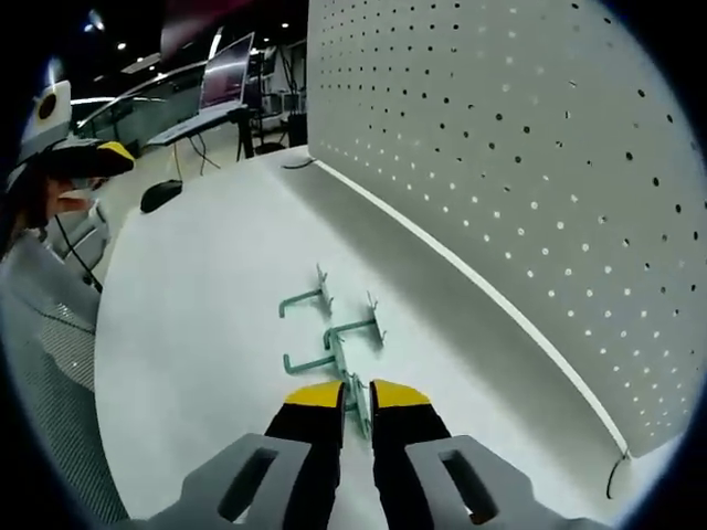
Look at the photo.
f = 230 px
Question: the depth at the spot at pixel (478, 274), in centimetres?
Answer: 20.5

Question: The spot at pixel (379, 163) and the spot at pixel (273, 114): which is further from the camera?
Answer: spot at pixel (273, 114)

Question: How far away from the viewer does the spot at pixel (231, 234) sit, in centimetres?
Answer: 24.7

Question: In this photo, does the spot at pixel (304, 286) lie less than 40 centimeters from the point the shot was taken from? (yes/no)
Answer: yes

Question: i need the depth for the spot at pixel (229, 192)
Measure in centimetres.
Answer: 32.3

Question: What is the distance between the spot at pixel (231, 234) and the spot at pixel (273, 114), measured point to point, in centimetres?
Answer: 476.7

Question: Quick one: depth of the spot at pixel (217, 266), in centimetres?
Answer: 21.1

